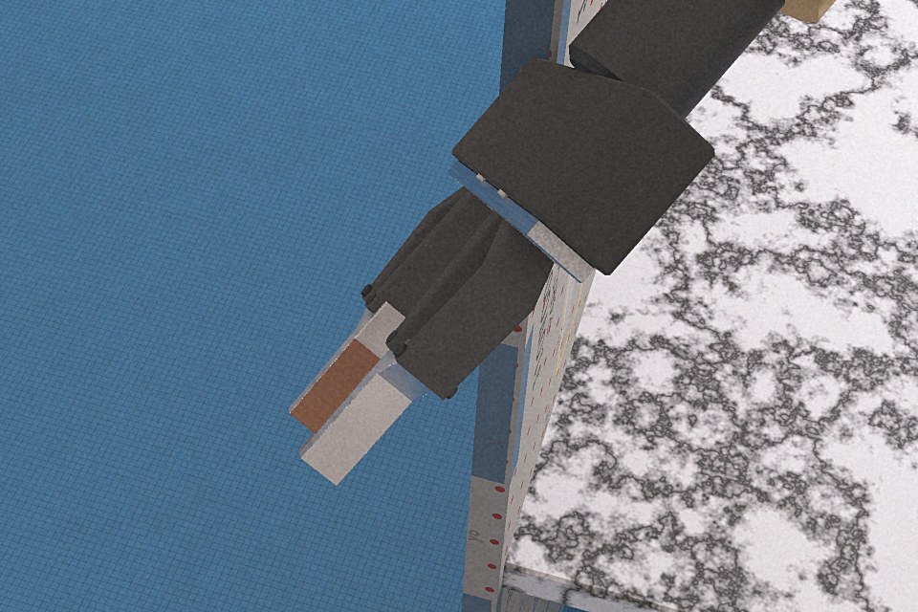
**The spot at pixel <853, 20> and the spot at pixel <680, 534>: which of them is farther from the lens?**
the spot at pixel <853, 20>

**Compute the depth of the spot at pixel <297, 428> in camera coordinates. (in mm)**
1955 mm

**How far is the spot at pixel <358, 300> beyond the spot at pixel <710, 12> as seen from the camera? (in mm)**
1638 mm

**distance camera the spot at pixel <624, 63>
(in mm)**
452 mm

**In the actual world, the spot at pixel <853, 20> is how far from the spot at pixel <680, 534>? (in mm)**
472 mm

**Estimate the distance from the camera to the spot at pixel <465, 170>. (in mm)**
513 mm

